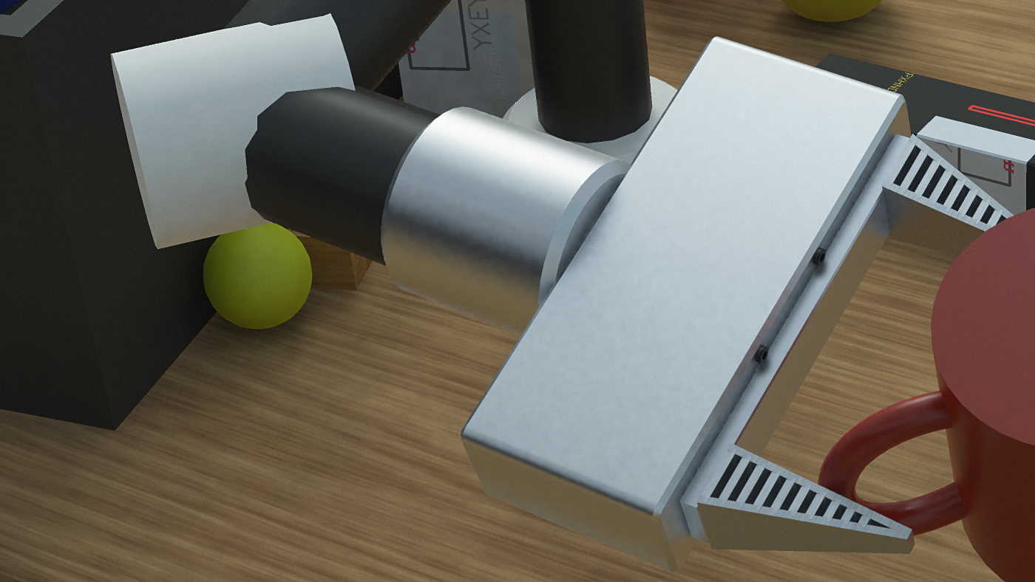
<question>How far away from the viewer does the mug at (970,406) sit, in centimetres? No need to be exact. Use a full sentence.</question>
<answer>The distance from the camera to the mug at (970,406) is 65 centimeters.</answer>
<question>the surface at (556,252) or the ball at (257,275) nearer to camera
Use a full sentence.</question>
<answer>Comparing the surface at (556,252) and the ball at (257,275), the smaller distance from the camera belongs to the surface at (556,252).</answer>
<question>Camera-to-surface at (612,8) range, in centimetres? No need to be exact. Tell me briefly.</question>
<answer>The depth of the surface at (612,8) is 105 centimeters.</answer>
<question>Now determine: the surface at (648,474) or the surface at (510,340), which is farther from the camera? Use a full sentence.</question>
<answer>Of the surface at (648,474) and the surface at (510,340), the more remote from the camera is the surface at (510,340).</answer>
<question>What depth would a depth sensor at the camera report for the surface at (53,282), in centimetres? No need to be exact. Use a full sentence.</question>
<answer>Relative to the camera, the surface at (53,282) sits at a depth of 98 centimeters.</answer>
